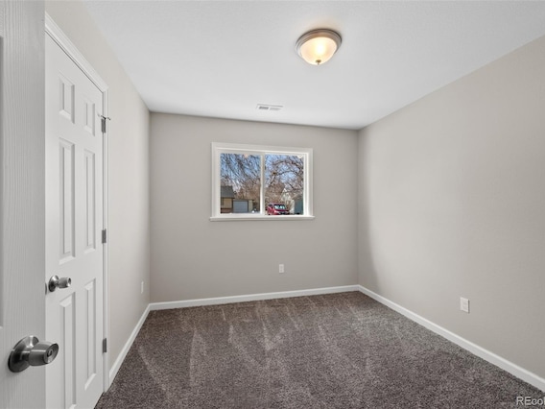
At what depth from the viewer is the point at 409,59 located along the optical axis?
84.8 inches

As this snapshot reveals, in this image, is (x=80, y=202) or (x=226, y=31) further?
(x=226, y=31)

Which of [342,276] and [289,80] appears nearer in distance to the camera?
[289,80]

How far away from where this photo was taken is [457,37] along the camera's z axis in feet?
6.21

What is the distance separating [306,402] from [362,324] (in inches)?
52.5

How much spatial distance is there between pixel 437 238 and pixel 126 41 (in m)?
3.16

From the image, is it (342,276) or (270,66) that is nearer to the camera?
(270,66)

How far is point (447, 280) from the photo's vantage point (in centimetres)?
262

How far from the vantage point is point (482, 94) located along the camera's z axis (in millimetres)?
2293

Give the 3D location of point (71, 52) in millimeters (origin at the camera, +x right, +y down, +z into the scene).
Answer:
(-1029, -778, 1402)

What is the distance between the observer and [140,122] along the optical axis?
9.31 feet

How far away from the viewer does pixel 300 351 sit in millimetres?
2362

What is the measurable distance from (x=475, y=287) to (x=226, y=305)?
261 centimetres

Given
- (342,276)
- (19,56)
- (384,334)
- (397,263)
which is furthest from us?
(342,276)

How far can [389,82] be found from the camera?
255 centimetres

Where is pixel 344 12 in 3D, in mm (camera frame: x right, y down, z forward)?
(434, -1152, 1646)

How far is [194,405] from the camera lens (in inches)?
68.6

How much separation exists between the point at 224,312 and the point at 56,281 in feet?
7.23

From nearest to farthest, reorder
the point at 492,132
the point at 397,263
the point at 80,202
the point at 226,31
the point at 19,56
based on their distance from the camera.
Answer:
1. the point at 19,56
2. the point at 80,202
3. the point at 226,31
4. the point at 492,132
5. the point at 397,263

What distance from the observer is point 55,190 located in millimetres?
1285

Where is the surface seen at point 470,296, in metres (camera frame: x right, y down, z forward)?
(1.72, 0.80, 2.39)

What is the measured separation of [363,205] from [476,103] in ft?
6.17

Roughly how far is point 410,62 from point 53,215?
2.61m
